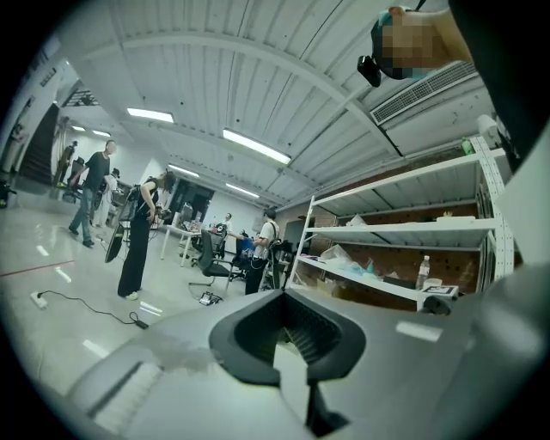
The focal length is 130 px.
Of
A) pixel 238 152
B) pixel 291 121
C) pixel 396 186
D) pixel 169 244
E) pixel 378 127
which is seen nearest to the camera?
pixel 396 186

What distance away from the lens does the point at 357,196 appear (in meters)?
1.292

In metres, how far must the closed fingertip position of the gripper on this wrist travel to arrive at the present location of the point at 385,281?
1.002

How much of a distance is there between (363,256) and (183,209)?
11.315 ft

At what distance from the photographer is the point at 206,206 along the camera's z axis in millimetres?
4483

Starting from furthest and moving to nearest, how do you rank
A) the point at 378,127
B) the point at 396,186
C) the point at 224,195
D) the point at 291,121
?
the point at 224,195, the point at 291,121, the point at 378,127, the point at 396,186

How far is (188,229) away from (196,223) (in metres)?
0.797

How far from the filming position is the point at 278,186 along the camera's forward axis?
4.004 meters

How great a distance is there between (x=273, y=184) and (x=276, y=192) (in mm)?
526

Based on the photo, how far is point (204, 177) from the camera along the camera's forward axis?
13.656 feet

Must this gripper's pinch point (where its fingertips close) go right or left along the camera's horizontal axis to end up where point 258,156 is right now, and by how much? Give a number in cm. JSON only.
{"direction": "left", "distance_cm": 43.7}

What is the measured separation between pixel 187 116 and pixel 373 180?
3.513 metres

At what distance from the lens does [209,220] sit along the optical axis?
4341mm

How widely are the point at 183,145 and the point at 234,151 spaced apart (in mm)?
1844

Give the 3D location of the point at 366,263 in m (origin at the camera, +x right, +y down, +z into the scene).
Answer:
(1.110, 0.511, 1.417)

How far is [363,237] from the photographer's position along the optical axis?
1.272m

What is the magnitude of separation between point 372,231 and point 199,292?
228.3 centimetres

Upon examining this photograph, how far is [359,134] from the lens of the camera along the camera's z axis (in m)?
1.472

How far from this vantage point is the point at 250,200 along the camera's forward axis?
4.867m

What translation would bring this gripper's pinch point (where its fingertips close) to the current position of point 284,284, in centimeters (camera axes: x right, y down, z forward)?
(13.1, 130.1, 256.0)

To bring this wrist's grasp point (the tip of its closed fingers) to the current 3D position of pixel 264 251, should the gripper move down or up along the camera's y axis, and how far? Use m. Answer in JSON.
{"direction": "down", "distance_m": 0.370}

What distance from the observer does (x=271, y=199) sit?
15.033ft

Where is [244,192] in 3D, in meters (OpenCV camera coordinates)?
(-1.142, -1.041, 4.215)

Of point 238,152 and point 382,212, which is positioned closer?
point 382,212

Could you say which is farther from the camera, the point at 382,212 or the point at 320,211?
the point at 320,211

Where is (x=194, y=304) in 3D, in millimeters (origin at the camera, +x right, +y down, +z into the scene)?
(-1059, 1034, 1311)

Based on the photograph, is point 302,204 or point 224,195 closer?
point 302,204
